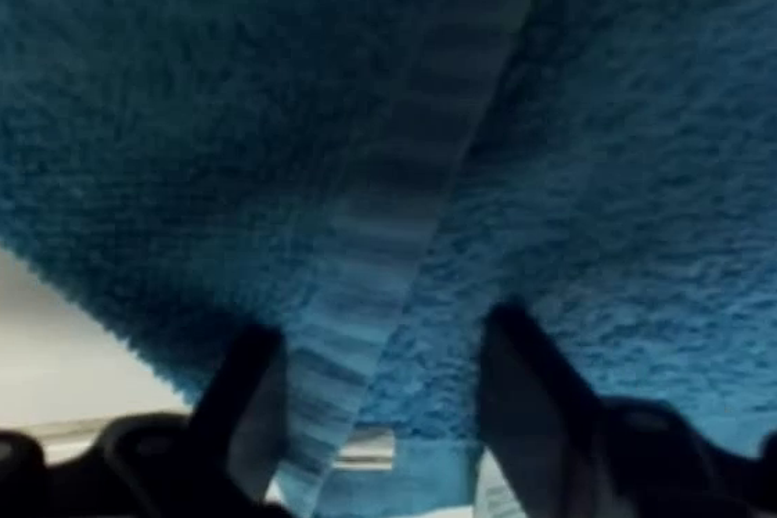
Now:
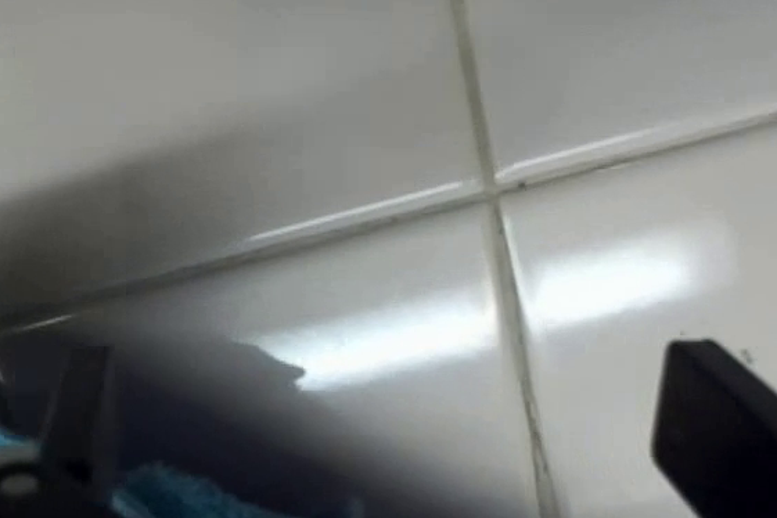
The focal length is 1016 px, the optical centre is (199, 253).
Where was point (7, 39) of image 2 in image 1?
out of view
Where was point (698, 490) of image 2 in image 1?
on the gripper
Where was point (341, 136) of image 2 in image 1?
out of view
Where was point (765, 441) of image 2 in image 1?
on the gripper
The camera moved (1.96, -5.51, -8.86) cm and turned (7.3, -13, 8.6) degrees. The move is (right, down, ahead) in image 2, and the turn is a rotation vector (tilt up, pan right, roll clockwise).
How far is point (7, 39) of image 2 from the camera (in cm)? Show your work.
In image 1: out of view, so can't triangulate
Depth ≈ 18.9 cm
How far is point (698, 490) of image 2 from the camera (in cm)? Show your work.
In image 1: it moves with the camera, so can't triangulate
Depth ≈ 14.8 cm
